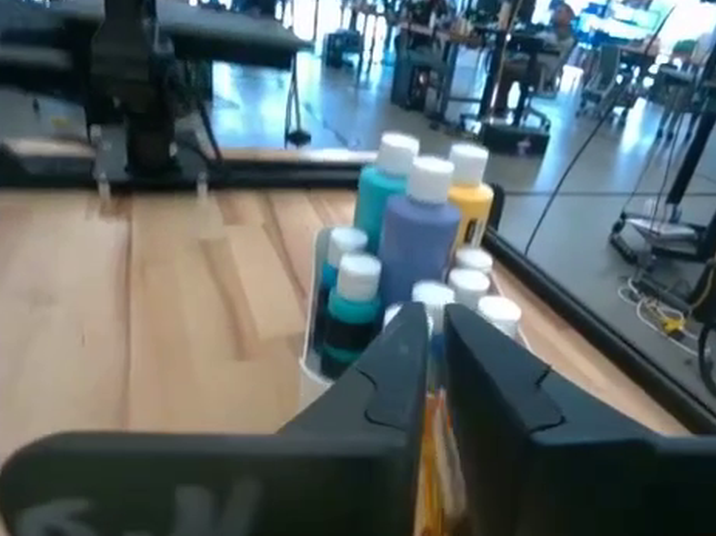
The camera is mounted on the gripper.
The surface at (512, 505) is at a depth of 6.4 cm.
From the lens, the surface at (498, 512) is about 7.0 cm away.
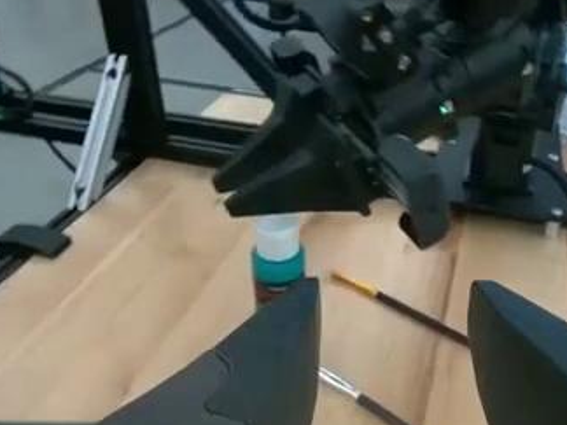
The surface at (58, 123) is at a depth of 65.9 cm.
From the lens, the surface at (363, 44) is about 28.6 cm away.
